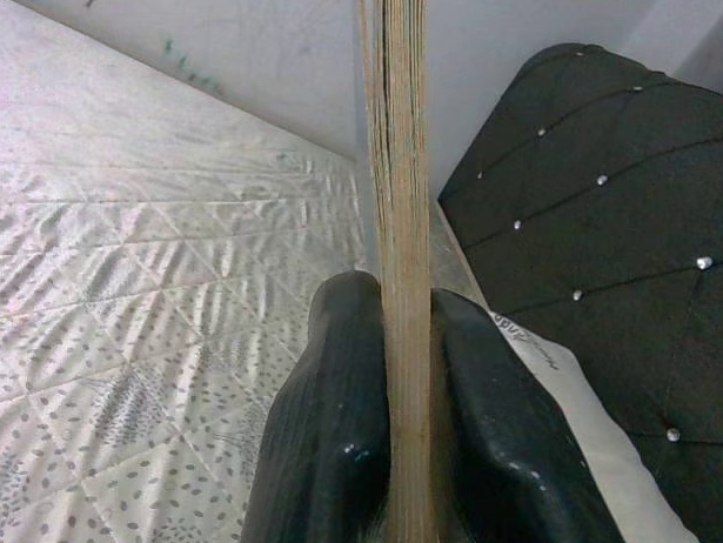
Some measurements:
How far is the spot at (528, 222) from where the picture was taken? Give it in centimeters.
99.6 centimeters
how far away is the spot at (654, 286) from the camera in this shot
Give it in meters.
0.704 meters
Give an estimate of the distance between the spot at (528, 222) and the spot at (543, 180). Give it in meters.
0.095 meters
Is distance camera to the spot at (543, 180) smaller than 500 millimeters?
no
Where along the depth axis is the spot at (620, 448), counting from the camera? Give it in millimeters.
549 millimeters
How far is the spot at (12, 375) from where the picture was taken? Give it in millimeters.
447 millimeters
